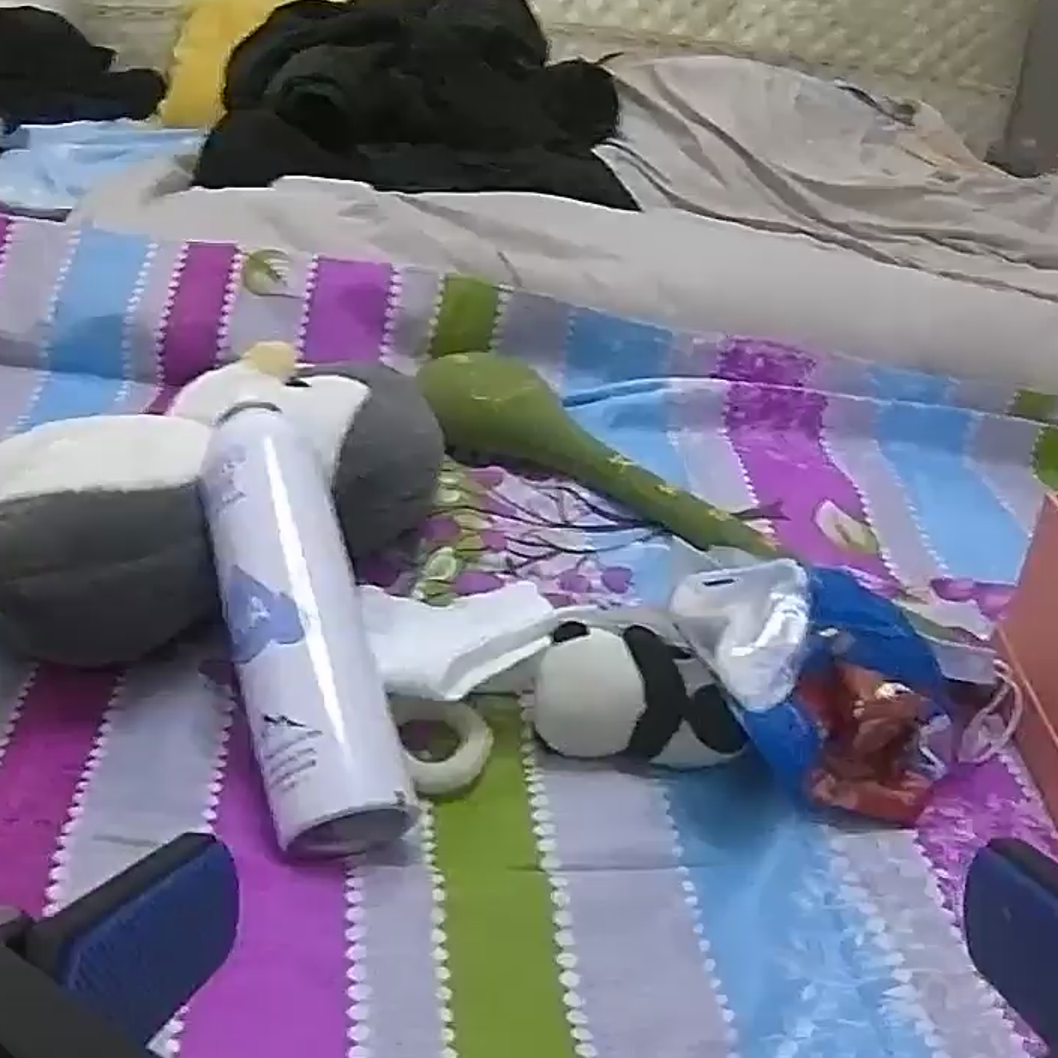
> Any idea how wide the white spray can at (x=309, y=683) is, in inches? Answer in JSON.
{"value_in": 2.3}
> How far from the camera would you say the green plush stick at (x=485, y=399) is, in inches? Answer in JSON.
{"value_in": 29.8}
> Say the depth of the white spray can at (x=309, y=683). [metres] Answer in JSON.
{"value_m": 0.453}
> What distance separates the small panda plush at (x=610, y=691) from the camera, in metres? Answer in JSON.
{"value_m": 0.512}
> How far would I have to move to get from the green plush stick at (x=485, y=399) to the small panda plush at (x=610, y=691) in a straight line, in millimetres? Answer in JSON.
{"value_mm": 313}
